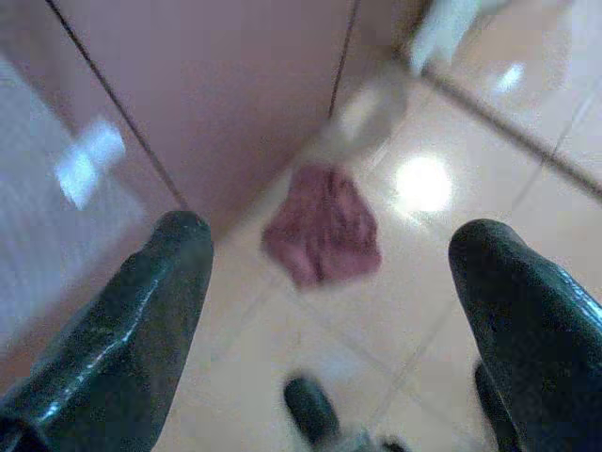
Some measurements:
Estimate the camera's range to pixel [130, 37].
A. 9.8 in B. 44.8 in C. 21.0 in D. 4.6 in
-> A. 9.8 in
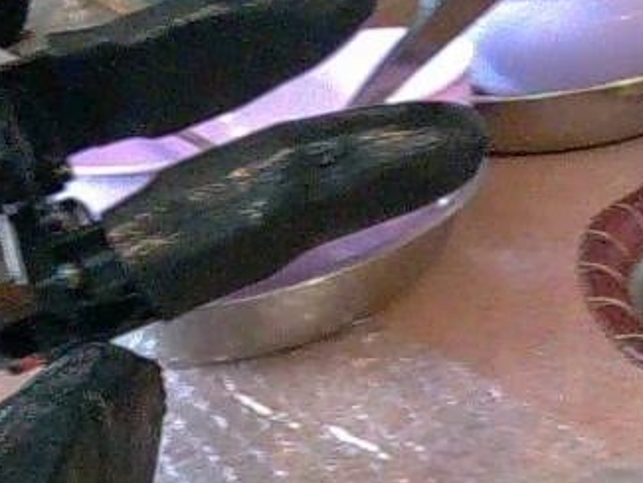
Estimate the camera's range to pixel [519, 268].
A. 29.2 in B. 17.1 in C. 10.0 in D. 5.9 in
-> C. 10.0 in
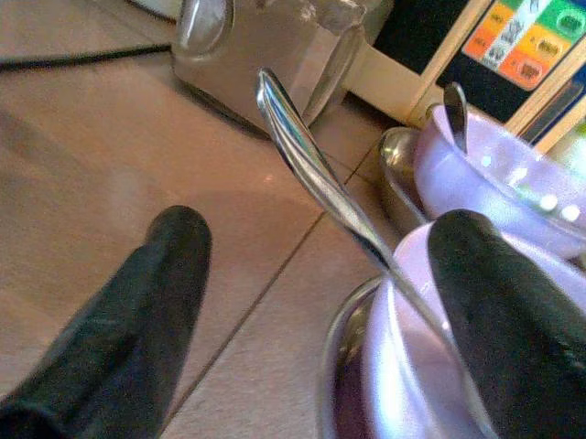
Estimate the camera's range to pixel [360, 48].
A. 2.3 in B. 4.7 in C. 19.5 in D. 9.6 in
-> D. 9.6 in
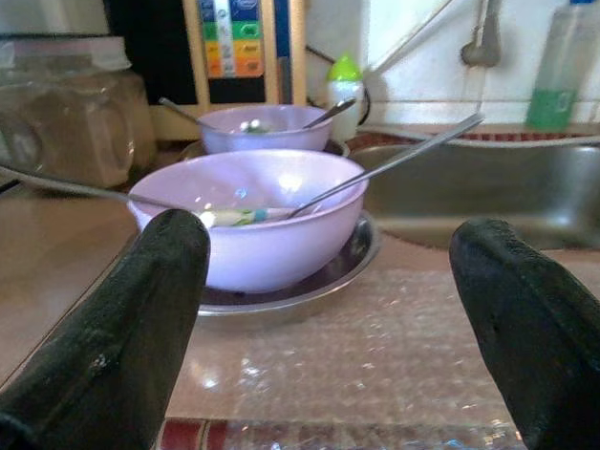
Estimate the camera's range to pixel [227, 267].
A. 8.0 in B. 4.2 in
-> A. 8.0 in
